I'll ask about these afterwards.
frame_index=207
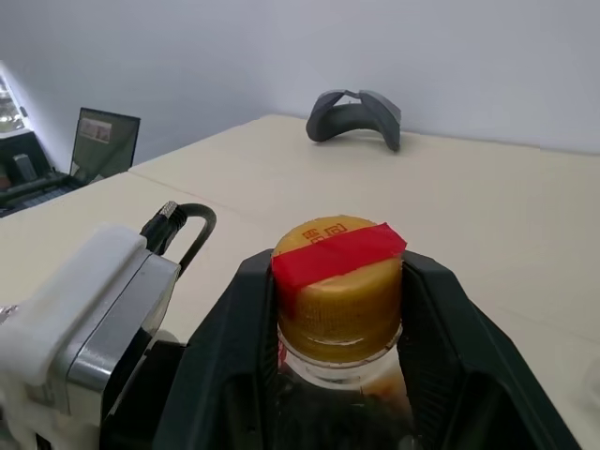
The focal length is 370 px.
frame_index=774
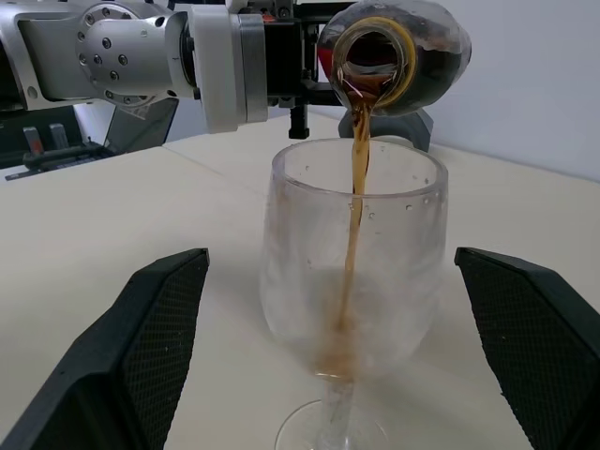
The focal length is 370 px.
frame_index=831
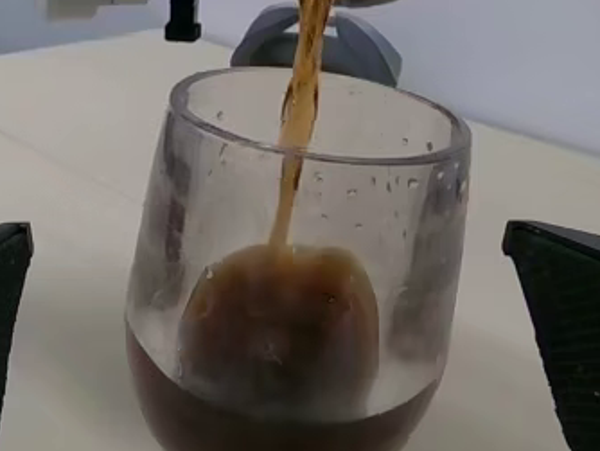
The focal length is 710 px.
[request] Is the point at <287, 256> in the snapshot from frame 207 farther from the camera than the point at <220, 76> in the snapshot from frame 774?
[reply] no
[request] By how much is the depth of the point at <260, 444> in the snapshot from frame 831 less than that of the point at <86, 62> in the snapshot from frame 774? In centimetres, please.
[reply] 6.8 cm
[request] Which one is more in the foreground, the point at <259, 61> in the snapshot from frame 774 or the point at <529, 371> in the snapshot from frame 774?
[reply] the point at <529, 371> in the snapshot from frame 774
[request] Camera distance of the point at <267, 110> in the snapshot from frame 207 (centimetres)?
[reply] 82.6 cm
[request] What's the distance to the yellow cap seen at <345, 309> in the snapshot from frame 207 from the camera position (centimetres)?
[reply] 7.4 cm
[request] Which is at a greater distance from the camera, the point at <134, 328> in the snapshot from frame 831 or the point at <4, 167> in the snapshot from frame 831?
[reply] the point at <4, 167> in the snapshot from frame 831
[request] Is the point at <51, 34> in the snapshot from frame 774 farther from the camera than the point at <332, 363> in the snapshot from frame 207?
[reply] yes
